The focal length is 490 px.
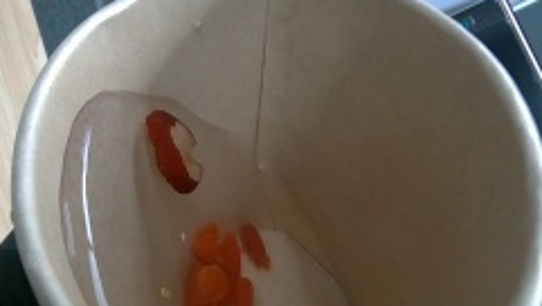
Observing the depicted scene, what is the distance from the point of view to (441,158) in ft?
0.318

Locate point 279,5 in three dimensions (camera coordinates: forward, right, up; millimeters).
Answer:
(111, 2, 33)

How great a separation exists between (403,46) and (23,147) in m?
0.072

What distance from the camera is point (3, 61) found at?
1.523 feet

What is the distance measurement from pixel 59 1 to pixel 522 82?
1.501m

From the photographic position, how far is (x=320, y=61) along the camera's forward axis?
120mm

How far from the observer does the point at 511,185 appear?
8.1 centimetres

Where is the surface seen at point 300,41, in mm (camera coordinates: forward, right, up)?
(118, 7, 26)

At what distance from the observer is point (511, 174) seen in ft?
0.267

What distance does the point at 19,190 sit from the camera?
6.4 cm

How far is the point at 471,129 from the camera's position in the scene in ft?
0.298

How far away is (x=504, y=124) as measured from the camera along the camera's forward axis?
0.275 ft

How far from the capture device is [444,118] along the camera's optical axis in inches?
3.78

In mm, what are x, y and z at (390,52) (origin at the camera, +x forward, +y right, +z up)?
(103, 24, 20)
